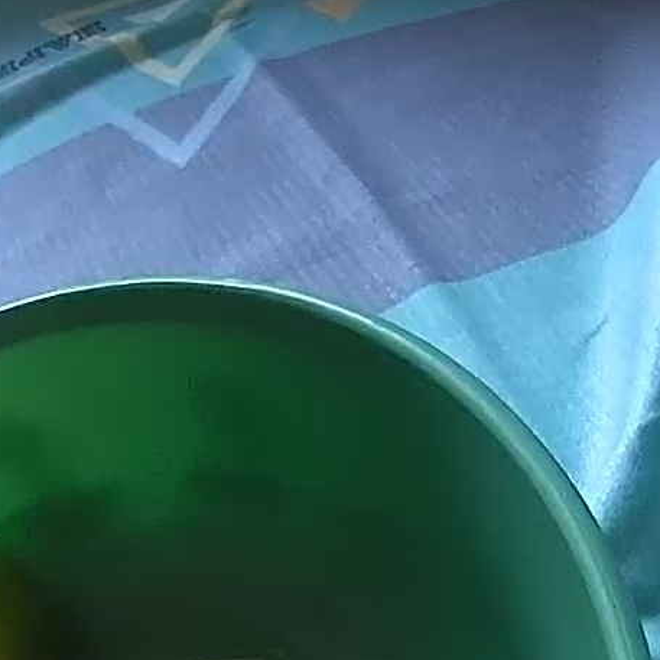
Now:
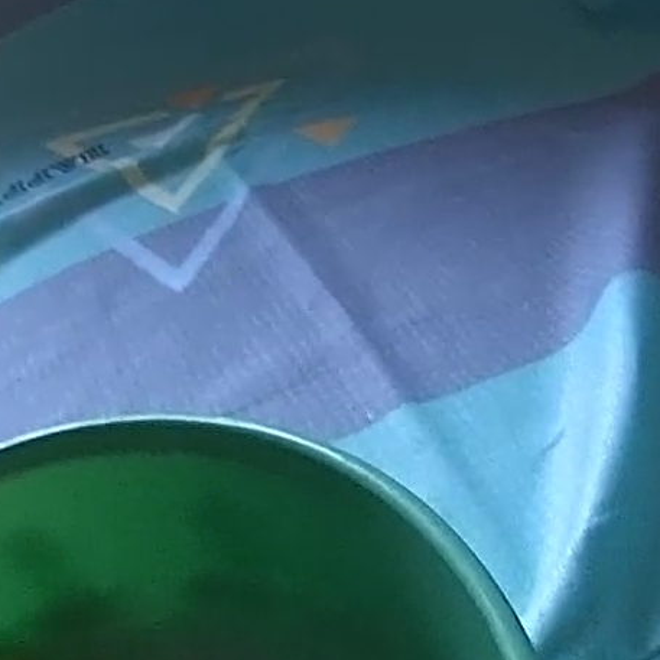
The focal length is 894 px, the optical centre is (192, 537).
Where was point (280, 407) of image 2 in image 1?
[292, 287]
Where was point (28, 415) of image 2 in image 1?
[9, 294]
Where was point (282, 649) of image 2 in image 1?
[296, 552]
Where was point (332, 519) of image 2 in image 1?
[360, 399]
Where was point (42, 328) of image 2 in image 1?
[31, 208]
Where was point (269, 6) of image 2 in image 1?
out of view
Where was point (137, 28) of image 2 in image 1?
out of view
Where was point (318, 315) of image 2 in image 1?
[333, 190]
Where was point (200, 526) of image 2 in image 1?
[203, 410]
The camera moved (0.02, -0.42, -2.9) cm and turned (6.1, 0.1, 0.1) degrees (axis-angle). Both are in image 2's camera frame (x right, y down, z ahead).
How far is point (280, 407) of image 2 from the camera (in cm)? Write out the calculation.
In image 1: (292, 287)
Lens distortion: too large to triangulate
Depth: about 30.5 cm
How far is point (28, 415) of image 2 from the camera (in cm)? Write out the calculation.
In image 1: (9, 294)
Lens distortion: too large to triangulate
Depth: about 34.6 cm
